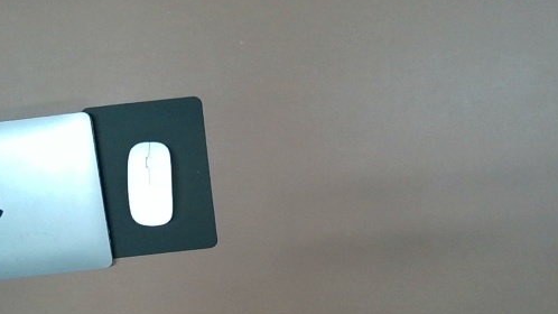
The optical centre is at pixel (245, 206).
### so where's the white mouse relative to the camera? x, y, z please, in mm, axes x right, y down, z forward.
[-128, -62, 573]

